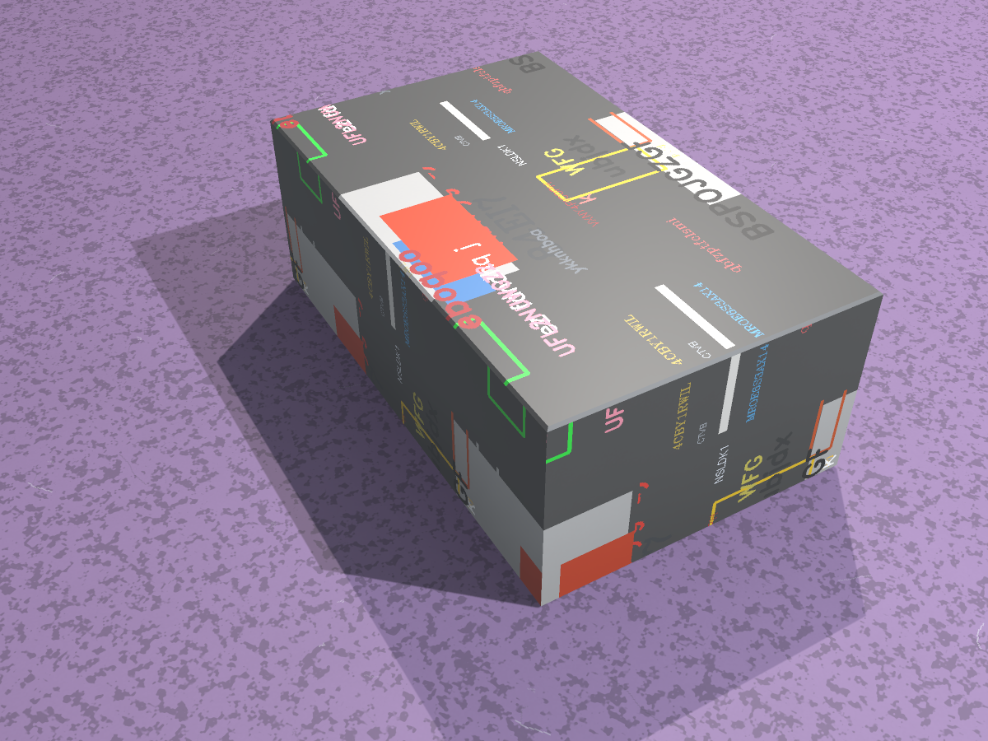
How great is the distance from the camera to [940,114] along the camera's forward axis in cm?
48.7

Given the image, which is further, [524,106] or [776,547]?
[524,106]

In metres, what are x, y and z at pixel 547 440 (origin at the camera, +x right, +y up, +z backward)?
(0.012, -0.015, -0.247)

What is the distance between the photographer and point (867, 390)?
349mm

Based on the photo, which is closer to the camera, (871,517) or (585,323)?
(585,323)

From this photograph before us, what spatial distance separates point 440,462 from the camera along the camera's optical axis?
1.044 feet

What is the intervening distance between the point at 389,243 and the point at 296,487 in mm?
75

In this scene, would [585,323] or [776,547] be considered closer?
[585,323]

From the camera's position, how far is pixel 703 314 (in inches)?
10.86

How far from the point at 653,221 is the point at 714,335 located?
0.169 ft

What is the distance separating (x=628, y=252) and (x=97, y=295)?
7.76 inches

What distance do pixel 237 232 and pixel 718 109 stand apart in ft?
0.714

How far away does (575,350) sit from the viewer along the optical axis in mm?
265

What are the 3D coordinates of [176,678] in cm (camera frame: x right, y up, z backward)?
(-7.7, -7.5, -27.0)

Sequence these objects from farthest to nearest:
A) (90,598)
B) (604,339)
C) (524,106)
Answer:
(524,106), (90,598), (604,339)

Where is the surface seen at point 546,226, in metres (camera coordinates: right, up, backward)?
(0.014, 0.040, -0.306)

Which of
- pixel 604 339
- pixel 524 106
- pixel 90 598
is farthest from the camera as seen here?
pixel 524 106

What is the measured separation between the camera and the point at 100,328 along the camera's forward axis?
375 mm

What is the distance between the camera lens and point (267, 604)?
0.287 metres

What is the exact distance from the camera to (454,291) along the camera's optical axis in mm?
284

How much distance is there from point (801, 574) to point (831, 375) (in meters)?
0.053

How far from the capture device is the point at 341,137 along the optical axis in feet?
1.134

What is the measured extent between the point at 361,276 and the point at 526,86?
0.312 feet
